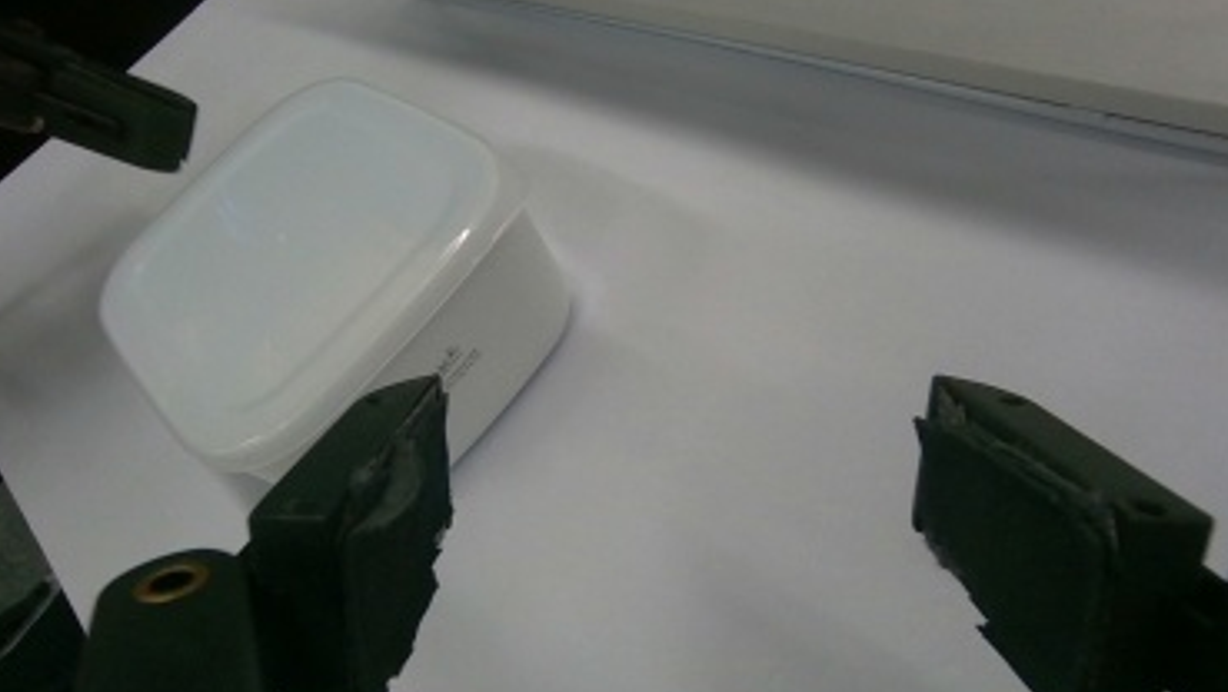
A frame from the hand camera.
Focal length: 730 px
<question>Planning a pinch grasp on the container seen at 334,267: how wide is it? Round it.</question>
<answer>Probably around 11 cm.</answer>
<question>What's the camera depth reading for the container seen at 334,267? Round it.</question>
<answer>20 cm.</answer>
